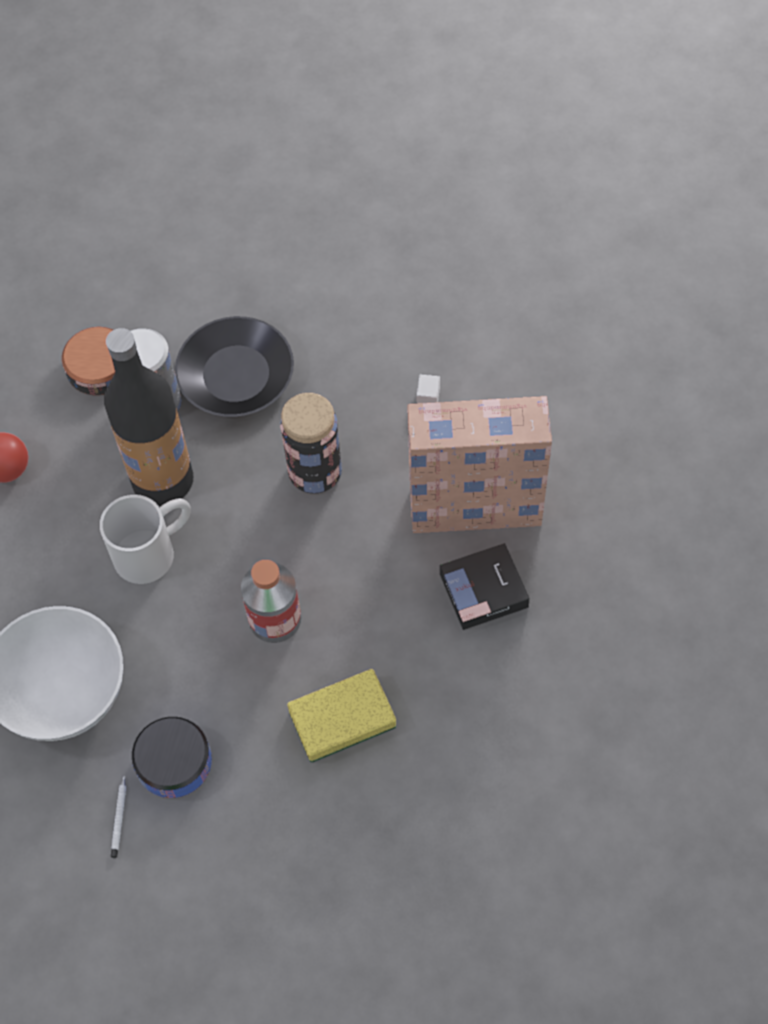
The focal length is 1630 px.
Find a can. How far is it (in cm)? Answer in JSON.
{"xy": [171, 757], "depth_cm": 178.2}
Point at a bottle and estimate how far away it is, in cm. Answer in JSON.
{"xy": [271, 601], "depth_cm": 179.8}
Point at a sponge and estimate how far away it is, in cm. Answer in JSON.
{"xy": [341, 715], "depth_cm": 180.9}
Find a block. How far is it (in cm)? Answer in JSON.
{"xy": [428, 389], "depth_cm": 199.9}
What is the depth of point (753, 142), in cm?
220.2
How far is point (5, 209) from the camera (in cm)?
218.4
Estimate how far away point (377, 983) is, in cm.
169.8
